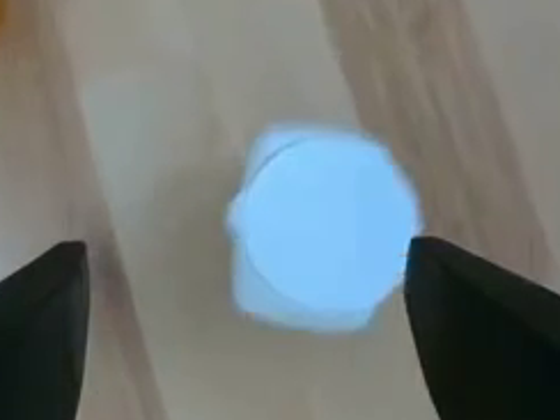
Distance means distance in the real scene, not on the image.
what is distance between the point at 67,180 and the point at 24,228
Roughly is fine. 2 centimeters.
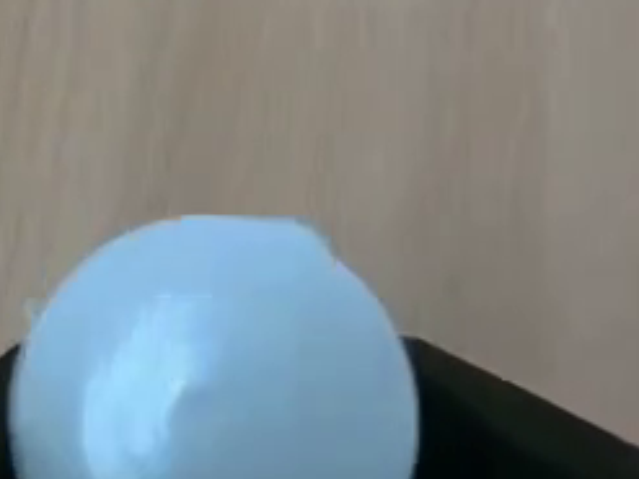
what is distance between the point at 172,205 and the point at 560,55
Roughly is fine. 8 centimeters.
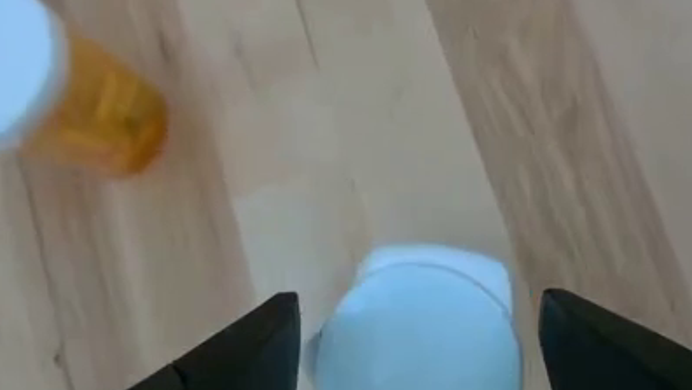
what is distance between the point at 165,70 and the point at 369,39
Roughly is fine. 8 centimeters.
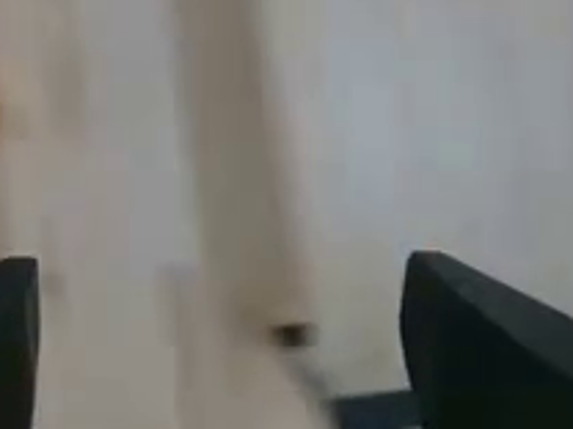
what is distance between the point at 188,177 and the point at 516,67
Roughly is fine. 18 centimeters.
